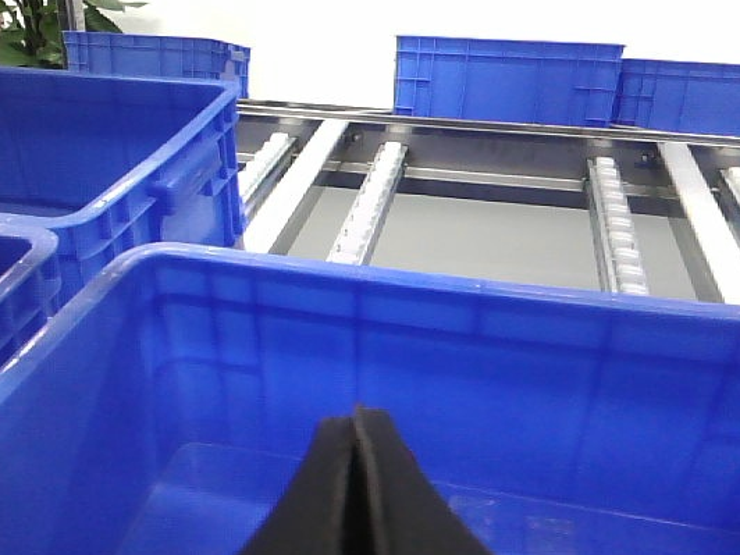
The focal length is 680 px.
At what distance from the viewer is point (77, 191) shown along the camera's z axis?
0.782 metres

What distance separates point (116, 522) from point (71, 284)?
0.509 ft

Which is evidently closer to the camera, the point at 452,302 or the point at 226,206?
the point at 452,302

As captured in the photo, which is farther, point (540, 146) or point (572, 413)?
point (540, 146)

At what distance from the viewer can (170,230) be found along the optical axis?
0.572m

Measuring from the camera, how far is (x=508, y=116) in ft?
4.541

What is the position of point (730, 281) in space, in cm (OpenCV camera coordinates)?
(34.0, 0.4, 66.7)

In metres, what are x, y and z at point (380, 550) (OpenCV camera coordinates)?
(0.001, 0.030, 0.076)

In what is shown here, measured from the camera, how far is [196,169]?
1.947ft

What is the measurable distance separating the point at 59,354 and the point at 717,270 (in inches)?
23.82

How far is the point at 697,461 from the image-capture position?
0.414 metres

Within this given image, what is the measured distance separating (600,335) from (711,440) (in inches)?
3.79

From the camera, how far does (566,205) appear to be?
3.341ft

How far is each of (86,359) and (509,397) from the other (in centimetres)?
24.2

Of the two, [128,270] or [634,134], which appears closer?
[128,270]

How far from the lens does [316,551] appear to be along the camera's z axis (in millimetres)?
74

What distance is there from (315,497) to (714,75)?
179.6cm

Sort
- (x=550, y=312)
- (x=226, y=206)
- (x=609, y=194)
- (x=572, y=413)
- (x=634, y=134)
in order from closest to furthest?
1. (x=550, y=312)
2. (x=572, y=413)
3. (x=226, y=206)
4. (x=609, y=194)
5. (x=634, y=134)

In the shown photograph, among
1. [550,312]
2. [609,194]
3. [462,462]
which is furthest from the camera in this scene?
[609,194]

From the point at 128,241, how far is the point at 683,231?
2.073 feet

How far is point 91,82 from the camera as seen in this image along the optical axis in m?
0.716

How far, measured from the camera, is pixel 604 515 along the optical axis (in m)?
0.447

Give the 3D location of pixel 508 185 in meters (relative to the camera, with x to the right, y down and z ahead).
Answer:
(0.204, -0.136, 1.025)
